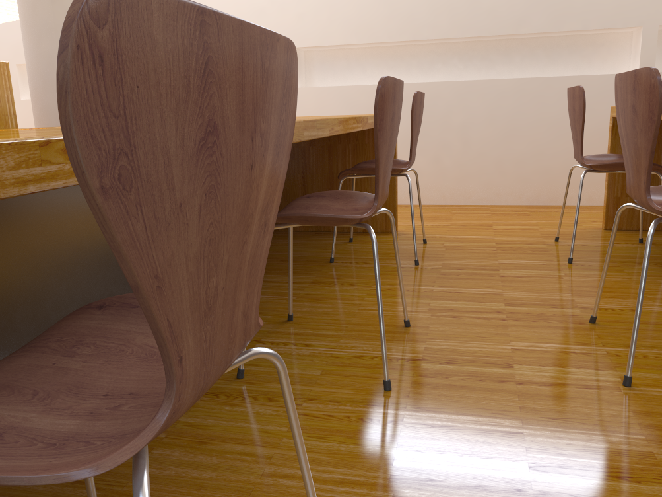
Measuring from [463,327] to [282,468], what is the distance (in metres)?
0.82

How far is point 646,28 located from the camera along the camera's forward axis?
134 inches

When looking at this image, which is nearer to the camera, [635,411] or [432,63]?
[635,411]

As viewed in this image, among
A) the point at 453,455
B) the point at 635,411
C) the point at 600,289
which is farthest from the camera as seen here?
the point at 600,289

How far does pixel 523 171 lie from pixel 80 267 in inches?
113

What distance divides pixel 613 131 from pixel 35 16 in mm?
2585

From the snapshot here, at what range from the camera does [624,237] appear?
2775 millimetres

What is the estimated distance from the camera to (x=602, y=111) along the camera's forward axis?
3553mm

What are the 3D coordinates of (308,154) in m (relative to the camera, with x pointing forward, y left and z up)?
(3.06, 0.12, 0.49)

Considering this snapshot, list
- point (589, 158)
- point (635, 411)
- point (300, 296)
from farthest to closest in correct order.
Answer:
point (589, 158), point (300, 296), point (635, 411)

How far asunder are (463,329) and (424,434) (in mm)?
588

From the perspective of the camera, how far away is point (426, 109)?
3.79 meters

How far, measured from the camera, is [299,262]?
2.51 metres

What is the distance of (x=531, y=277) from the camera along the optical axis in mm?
2172

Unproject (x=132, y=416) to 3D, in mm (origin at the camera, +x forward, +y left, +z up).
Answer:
(508, 172, -145)

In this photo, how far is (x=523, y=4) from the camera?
11.6 ft

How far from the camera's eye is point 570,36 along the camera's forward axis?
370 cm

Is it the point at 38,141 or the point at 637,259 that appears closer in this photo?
the point at 38,141

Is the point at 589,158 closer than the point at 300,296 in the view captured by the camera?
No

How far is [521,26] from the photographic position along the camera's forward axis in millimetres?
3552

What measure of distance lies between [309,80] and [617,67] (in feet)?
6.60

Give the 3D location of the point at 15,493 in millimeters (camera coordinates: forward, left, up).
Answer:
(1008, 543, -421)

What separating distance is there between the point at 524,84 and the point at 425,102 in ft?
2.01
